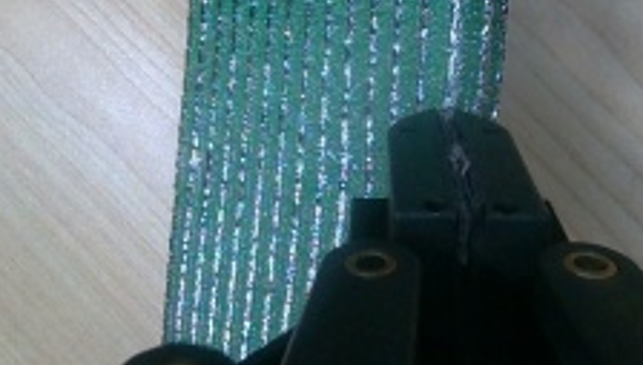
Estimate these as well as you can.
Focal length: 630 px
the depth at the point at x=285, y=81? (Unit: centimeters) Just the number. 14.7
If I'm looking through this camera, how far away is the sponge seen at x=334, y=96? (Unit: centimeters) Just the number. 13.5
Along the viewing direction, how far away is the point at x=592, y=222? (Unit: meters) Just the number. 0.171
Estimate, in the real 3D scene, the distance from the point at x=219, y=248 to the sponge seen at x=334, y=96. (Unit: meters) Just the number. 0.057
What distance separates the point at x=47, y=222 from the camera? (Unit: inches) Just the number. 8.1
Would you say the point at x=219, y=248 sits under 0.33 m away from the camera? Yes
